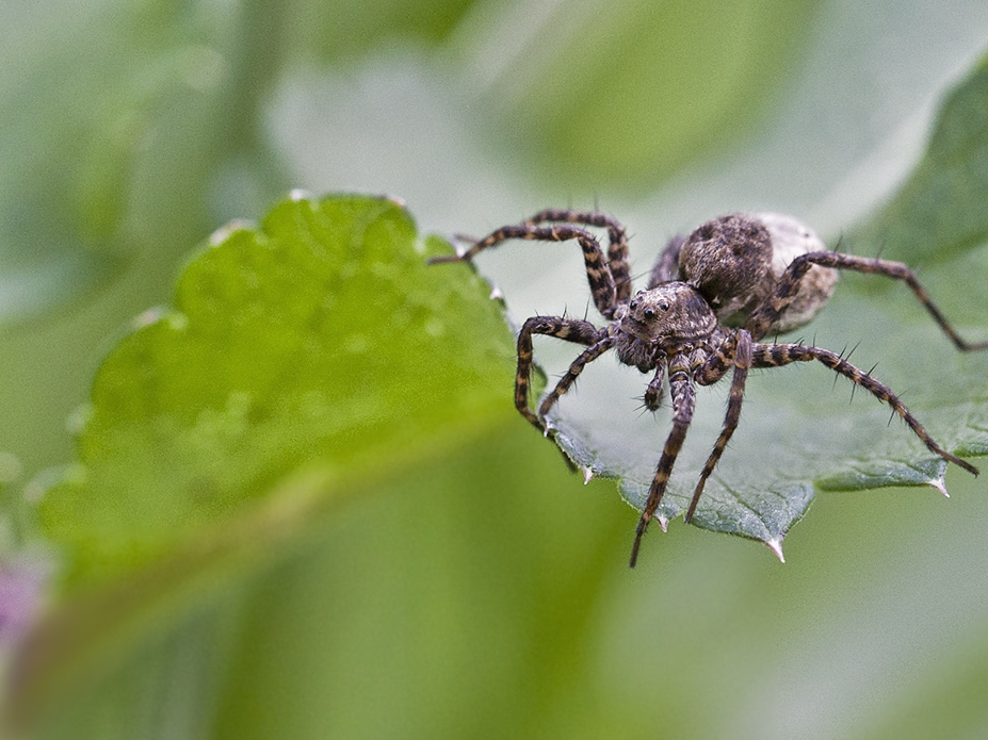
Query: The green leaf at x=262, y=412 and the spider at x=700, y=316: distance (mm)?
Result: 18 mm
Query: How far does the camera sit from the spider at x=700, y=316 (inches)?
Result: 2.3 in
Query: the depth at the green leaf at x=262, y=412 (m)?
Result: 0.047 m
